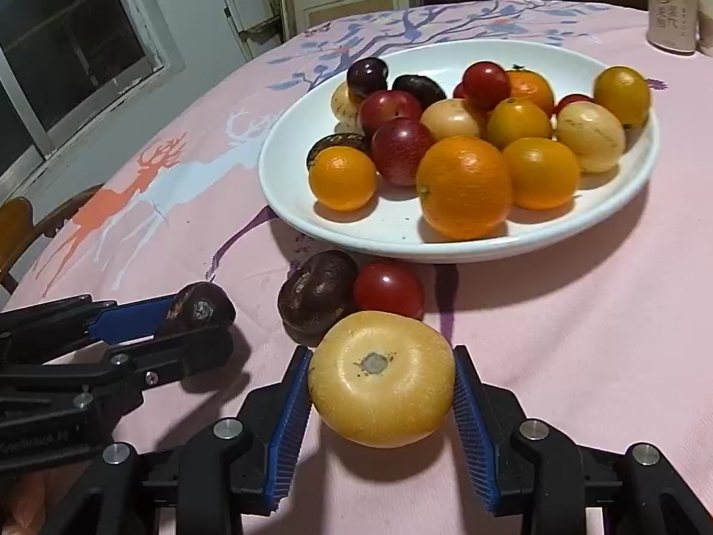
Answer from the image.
If you convert top-origin pixel y to y-up coordinates using y' = height - y, which has the larger y', the yellow fruit @ column 383, row 387 or the orange @ column 464, row 194?
Options: the yellow fruit | the orange
-> the orange
Switching sharp focus from the yellow fruit @ column 383, row 387 to the orange @ column 464, row 194, should the focus distance move nearer or farther?
Options: farther | nearer
-> farther
If a gradient fades the image to black at its bottom edge, which of the yellow fruit @ column 383, row 387 or the orange @ column 464, row 194 would be dimmed more?
Options: the orange | the yellow fruit
-> the yellow fruit
If a photographer sorted just the orange @ column 464, row 194 and the yellow fruit @ column 383, row 387 into near and far layers, would the yellow fruit @ column 383, row 387 go in the background or the foreground?
Options: the foreground | the background
-> the foreground
